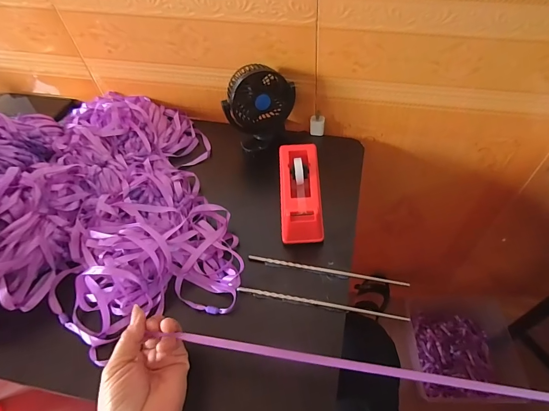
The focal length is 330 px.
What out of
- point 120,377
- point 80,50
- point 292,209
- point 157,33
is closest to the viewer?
point 120,377

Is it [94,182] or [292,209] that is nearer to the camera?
[292,209]

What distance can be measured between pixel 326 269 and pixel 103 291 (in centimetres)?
27.9

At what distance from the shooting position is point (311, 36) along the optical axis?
1.724 feet

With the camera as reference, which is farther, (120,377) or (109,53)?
(109,53)

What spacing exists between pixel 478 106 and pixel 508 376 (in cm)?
88.0

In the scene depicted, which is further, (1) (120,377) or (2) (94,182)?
(2) (94,182)

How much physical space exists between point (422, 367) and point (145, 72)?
3.559 ft

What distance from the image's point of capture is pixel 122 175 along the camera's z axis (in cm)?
54.5

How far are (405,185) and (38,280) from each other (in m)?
0.691

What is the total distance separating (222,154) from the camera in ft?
2.069

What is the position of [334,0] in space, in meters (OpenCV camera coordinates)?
(0.091, -0.306, 0.479)

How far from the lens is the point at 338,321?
40.1 centimetres

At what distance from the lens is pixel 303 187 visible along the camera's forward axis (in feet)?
1.523

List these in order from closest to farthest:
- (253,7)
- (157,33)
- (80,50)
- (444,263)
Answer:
1. (253,7)
2. (157,33)
3. (80,50)
4. (444,263)

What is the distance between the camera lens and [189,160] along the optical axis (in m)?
0.631

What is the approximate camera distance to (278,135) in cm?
65.5

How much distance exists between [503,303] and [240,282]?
0.897 meters

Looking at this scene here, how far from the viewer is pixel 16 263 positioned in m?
0.436

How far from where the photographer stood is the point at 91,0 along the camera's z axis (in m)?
0.579

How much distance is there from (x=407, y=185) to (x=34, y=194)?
683 mm

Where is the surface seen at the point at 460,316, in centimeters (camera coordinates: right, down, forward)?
(64.6, 38.6, 106.3)

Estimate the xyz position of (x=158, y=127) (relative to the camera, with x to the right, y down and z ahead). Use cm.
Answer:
(-21.7, -14.9, 64.7)
